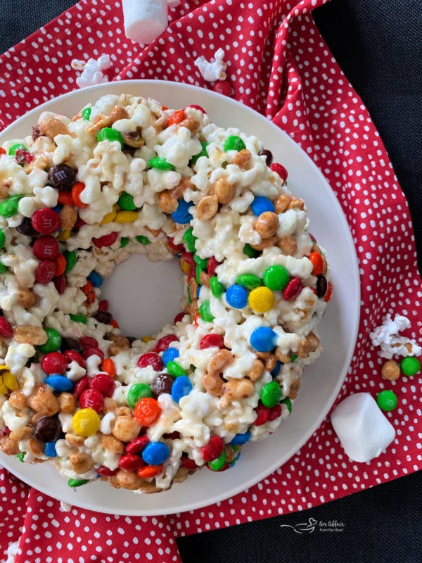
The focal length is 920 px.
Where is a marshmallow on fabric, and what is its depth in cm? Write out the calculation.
Location: (361, 427)
Edges: (347, 397), (376, 457)
Span in the image = sqrt((376 - 347)^2 + (457 - 397)^2) = 67 px
Real span ≈ 3.8 cm
Depth = focal length * real span / span in the image = 920 * 3.8 / 67 = 52.2 cm
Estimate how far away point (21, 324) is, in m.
0.459
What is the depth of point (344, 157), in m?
0.543
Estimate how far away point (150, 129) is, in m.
0.464
